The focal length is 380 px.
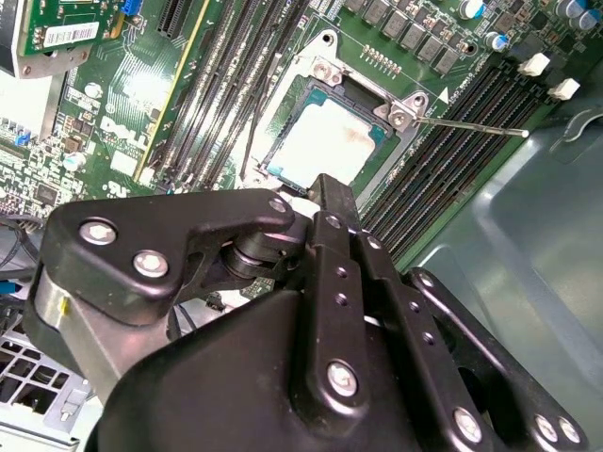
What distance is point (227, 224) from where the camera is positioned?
0.10 meters

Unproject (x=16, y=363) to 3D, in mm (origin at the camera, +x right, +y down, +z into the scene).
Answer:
(-180, 88, 234)

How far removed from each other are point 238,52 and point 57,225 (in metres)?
0.14

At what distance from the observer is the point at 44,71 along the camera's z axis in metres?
0.14

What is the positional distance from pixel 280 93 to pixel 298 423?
0.17 metres

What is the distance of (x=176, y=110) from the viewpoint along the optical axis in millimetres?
187

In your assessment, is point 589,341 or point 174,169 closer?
point 589,341

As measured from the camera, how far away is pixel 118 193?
0.23 meters

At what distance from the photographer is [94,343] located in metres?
0.06

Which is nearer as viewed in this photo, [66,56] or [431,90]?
[66,56]

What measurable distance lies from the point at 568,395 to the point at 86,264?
0.15 m

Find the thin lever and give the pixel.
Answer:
(470,126)

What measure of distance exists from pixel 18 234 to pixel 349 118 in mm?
223

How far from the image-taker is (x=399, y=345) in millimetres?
83

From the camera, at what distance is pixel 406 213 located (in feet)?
0.74

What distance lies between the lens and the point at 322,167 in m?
0.20

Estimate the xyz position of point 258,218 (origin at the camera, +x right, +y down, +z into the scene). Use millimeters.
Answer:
(-11, -1, 103)

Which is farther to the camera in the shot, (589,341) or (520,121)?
(520,121)
